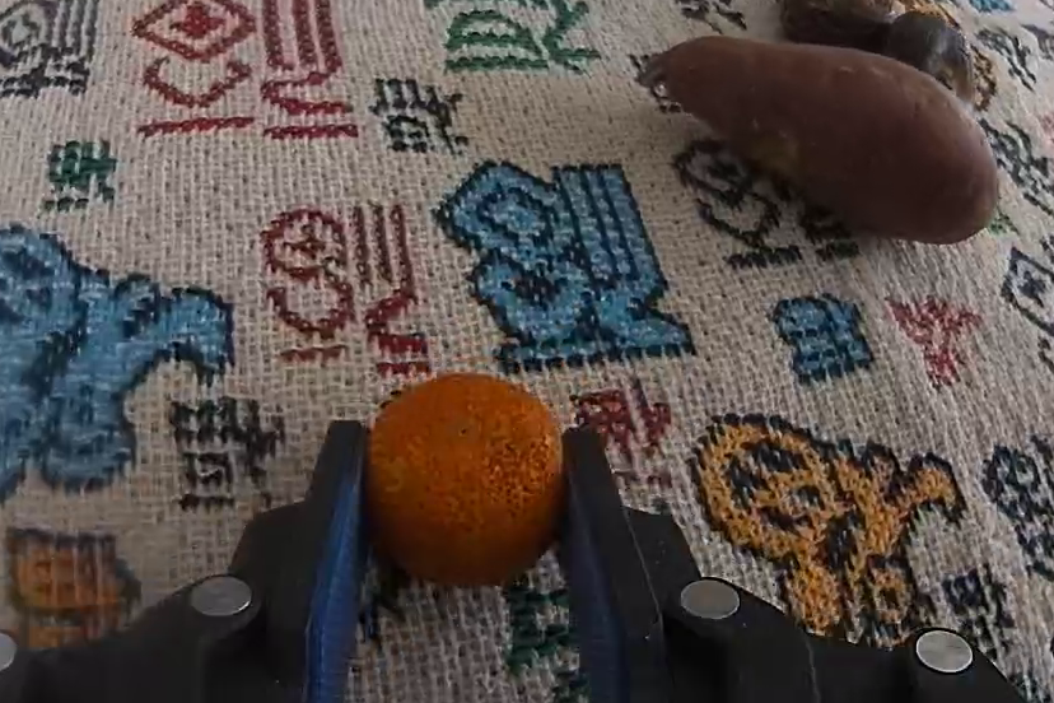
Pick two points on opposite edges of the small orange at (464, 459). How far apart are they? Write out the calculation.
Real size: about 3.1 cm
Opposite edges: (464, 373), (464, 585)
Apparent size = 585 - 373 = 212 px
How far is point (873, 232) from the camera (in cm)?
17.0
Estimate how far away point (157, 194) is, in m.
0.154
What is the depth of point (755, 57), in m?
0.164
